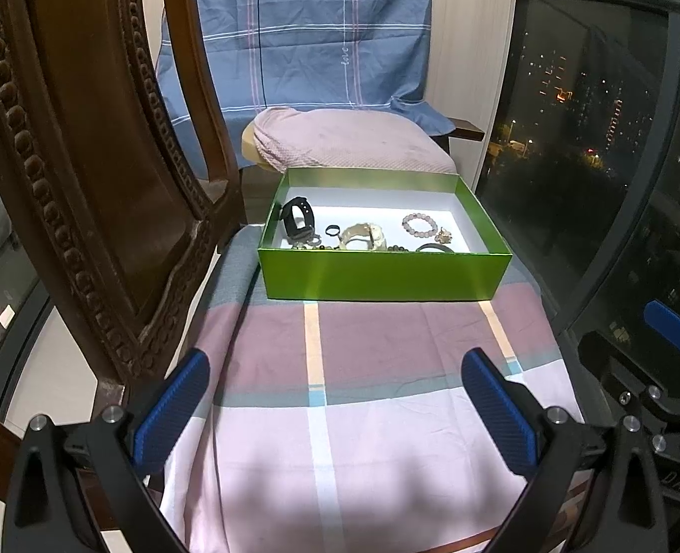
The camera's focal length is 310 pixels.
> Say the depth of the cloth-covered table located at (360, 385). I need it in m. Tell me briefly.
Maybe 0.270 m.
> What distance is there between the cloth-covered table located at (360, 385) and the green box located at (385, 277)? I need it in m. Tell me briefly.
About 0.114 m.
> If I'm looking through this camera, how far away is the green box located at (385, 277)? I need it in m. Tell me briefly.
Roughly 0.319 m.
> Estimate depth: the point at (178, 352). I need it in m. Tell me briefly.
Maybe 0.228 m.
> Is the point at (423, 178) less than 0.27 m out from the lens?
nope
